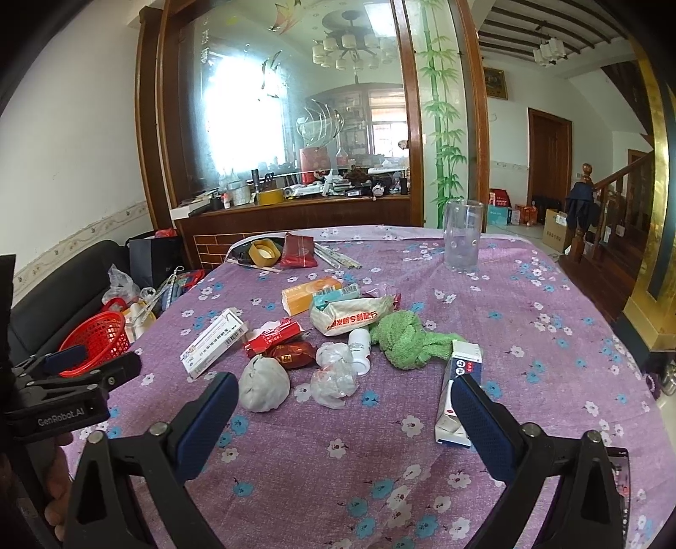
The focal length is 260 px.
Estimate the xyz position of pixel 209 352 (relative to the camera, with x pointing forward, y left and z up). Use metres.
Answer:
(0.319, 0.181, -0.074)

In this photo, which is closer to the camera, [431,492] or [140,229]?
[431,492]

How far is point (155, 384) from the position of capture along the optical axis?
29.2 cm

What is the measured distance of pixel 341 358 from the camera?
27.8 centimetres

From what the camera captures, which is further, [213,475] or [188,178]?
[188,178]

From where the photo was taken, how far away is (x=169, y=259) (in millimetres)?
1156

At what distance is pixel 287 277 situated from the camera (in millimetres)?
553

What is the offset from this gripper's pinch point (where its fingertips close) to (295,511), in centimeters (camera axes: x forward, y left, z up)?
(3.5, 4.1, -14.5)

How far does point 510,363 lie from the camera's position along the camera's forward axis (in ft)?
0.931

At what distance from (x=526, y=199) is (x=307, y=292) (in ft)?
15.355

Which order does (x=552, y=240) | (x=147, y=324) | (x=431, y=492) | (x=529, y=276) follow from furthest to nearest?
(x=552, y=240) → (x=147, y=324) → (x=529, y=276) → (x=431, y=492)

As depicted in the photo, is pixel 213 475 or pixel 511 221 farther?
pixel 511 221

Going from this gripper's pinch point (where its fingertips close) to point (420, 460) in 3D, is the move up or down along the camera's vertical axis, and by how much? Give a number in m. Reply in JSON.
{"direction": "down", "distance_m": 0.107}

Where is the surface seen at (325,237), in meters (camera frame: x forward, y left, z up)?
(0.744, 0.047, 0.178)

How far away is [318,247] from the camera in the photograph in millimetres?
684

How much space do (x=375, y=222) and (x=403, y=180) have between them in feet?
0.630

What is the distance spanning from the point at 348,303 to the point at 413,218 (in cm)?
69.8

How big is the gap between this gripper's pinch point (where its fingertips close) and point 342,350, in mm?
154

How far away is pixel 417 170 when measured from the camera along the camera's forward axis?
814 mm

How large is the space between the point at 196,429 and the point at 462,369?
9.55 inches

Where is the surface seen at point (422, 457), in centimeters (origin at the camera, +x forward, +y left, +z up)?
(19.3, -7.2, -14.3)

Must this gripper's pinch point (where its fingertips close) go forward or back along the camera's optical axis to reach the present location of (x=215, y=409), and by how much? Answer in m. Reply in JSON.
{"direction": "back", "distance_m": 0.045}

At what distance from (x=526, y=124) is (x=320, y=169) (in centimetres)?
425.3

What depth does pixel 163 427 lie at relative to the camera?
62 mm

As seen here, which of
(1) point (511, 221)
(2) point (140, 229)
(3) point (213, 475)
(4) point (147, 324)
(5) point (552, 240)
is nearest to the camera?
(3) point (213, 475)

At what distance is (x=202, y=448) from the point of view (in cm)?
7.0

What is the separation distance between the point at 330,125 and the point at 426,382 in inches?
41.71
